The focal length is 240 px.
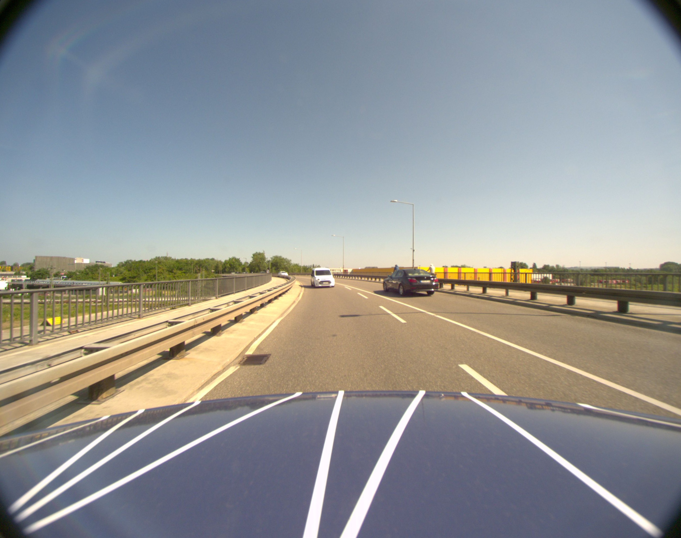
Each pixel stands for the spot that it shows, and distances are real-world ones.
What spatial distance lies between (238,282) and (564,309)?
49.5 feet

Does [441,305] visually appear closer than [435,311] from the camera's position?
No

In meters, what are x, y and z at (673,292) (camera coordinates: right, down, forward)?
(10.11, 0.65, 7.29)

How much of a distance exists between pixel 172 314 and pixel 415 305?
9.27 metres

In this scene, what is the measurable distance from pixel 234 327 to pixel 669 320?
11165mm

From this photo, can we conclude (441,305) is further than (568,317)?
Yes

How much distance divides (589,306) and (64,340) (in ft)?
47.9

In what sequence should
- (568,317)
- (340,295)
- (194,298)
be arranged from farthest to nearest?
(340,295) > (194,298) > (568,317)

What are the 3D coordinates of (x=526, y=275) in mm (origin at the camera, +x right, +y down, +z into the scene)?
(9566, 184, 12417)

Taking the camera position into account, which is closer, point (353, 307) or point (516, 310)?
point (516, 310)

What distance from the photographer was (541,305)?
872 centimetres

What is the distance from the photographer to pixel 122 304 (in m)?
6.04

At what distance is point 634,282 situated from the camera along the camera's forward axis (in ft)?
26.3

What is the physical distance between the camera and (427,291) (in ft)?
34.2

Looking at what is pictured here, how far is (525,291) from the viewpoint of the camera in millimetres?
9122

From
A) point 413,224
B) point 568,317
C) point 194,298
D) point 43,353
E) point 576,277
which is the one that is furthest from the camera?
point 413,224

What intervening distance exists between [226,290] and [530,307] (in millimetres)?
13386

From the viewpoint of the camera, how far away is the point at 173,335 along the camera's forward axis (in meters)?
3.88

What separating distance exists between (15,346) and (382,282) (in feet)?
81.2

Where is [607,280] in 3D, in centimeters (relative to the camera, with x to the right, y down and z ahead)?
(1007, 34, 906)

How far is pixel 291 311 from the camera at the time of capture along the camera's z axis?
9870 millimetres

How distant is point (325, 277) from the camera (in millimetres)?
21043

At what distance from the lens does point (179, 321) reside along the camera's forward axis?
23.4 ft
